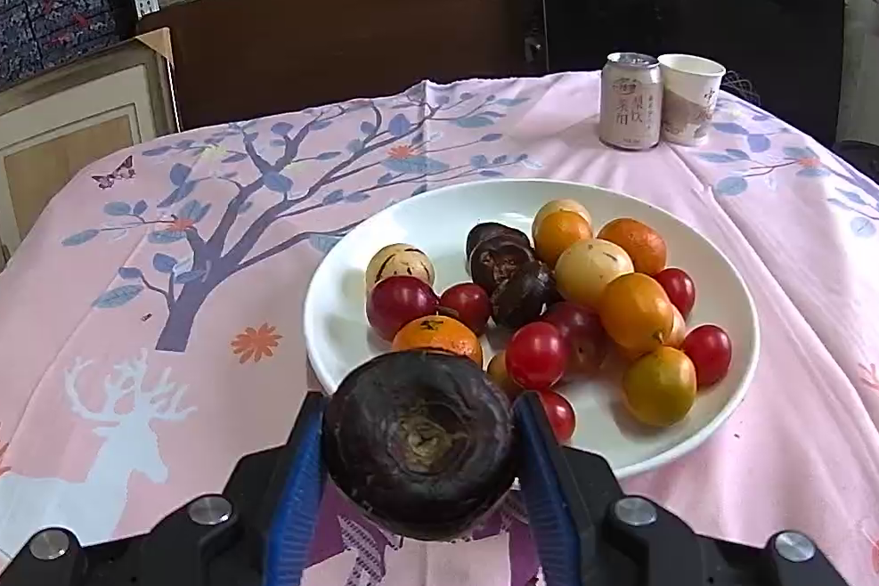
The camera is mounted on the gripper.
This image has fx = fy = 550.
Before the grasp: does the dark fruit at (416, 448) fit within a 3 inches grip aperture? Yes.
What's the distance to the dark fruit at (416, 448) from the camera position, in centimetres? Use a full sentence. From the viewpoint of this photo, the dark fruit at (416, 448) is 11 centimetres away.
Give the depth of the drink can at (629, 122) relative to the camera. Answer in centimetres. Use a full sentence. The drink can at (629, 122) is at a depth of 50 centimetres.
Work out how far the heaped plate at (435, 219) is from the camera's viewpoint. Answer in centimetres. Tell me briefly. The heaped plate at (435, 219) sits 39 centimetres from the camera.
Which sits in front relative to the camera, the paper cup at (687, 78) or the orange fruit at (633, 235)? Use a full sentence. For the paper cup at (687, 78) versus the orange fruit at (633, 235), closer to the camera is the orange fruit.
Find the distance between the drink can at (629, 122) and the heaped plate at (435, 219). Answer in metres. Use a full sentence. The distance of the drink can at (629, 122) from the heaped plate at (435, 219) is about 0.25 metres.
